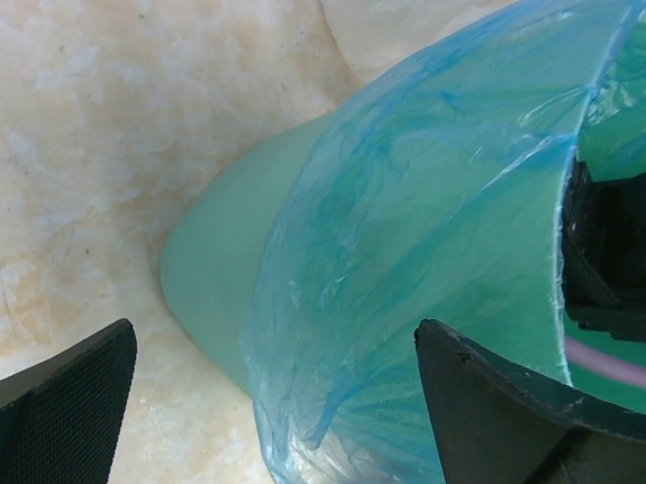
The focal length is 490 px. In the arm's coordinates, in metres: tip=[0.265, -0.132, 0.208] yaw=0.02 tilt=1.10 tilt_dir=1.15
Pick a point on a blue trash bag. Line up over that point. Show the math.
Blue trash bag: pixel (416, 235)
Where the gripper would land: (74, 317)
Error right in the picture ≈ 0.037 m
Error up in the picture ≈ 0.030 m
Picture right, in the arm's axes = (cos(yaw), sin(yaw)) = (cos(0.02), sin(0.02)) = (1.000, 0.020)
Picture up, in the arm's axes = (-sin(yaw), cos(yaw)) = (-0.020, 1.000)
Move = error right · picture right + error up · picture up = 0.037 · (1.000, 0.020) + 0.030 · (-0.020, 1.000) = (0.036, 0.031) m
Target = tip + move = (0.265, -0.132) + (0.036, 0.031) = (0.301, -0.101) m
Length of the move = √(0.036² + 0.031²) = 0.048 m
Lined up already (within 0.02 m)? 0.048 ≥ 0.02, so no
